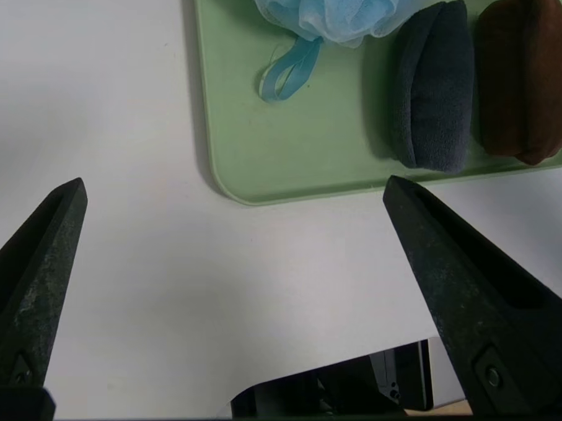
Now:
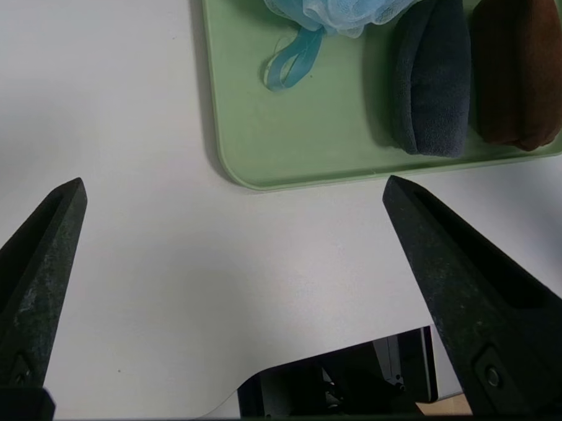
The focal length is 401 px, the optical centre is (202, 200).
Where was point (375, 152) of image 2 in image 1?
[372, 164]
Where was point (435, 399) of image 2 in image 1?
[431, 407]
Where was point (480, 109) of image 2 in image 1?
[483, 121]
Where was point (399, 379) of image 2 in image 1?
[395, 386]
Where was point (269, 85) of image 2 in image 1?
[264, 96]
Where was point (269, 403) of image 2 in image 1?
[262, 411]
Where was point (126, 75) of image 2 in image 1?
[116, 86]
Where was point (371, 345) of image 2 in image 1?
[368, 359]
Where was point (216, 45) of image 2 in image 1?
[210, 55]
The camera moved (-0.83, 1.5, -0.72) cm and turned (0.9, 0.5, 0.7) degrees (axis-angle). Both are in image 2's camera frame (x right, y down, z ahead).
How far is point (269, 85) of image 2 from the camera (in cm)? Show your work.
Same point in image 1: (264, 96)
Lens distortion: small
Corrected for the turn = (264, 96) rotated by (-0.9, -0.5, -0.7) degrees = (259, 102)
Shift in y = 102 - 85 = 17 px
Pixels from centre = 102 - 200 = -98 px
Depth = (focal length · move down - pixels from centre · move ahead) / shift = (401 · 1.5 - (-98) · (-0.72)) / 17 = (601.5 - 70.56) / 17 = 530.94 / 17 = 31.2 cm
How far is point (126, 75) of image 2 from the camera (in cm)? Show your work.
Same point in image 1: (116, 86)
Lens distortion: small
Corrected for the turn = (116, 86) rotated by (-0.9, -0.5, -0.7) degrees = (111, 94)
Shift in y = 94 - 75 = 19 px
Pixels from centre = 94 - 200 = -106 px
Depth = (focal length · move down - pixels from centre · move ahead) / shift = (401 · 1.5 - (-106) · (-0.72)) / 19 = (601.5 - 76.32) / 19 = 525.18 / 19 = 27.6 cm
